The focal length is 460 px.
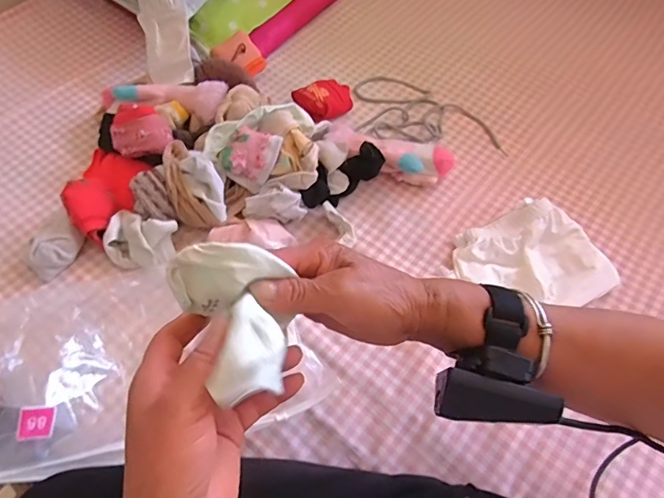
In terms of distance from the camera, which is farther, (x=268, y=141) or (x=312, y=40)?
(x=312, y=40)

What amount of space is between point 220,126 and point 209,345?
45.4 cm

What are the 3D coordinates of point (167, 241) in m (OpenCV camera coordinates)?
(-0.223, -0.010, 0.601)

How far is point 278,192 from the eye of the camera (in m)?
0.597

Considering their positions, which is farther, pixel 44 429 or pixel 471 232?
pixel 471 232

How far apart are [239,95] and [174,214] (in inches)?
7.58

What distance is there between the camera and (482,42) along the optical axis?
2.926 feet

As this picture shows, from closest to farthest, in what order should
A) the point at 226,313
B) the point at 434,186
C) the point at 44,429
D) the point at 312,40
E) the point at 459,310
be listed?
1. the point at 226,313
2. the point at 459,310
3. the point at 44,429
4. the point at 434,186
5. the point at 312,40

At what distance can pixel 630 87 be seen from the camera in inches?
31.99

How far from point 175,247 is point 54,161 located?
24.5cm

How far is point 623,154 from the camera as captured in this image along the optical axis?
0.798m

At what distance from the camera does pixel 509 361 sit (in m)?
0.297

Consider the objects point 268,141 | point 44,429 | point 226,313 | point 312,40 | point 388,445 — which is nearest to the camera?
point 226,313

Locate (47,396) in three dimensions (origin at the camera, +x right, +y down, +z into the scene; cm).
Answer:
(-30.8, 16.0, 47.2)

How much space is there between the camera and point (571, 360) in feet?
1.031

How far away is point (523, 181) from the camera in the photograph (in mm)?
754

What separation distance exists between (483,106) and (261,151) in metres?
0.431

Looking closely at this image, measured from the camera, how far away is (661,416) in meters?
0.307

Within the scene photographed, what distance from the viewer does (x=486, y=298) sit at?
0.313 metres

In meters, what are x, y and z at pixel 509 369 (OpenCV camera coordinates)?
(0.109, 0.074, 0.295)

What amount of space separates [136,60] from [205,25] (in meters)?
0.140

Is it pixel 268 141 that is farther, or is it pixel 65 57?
pixel 65 57

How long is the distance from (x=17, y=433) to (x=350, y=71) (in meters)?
0.737
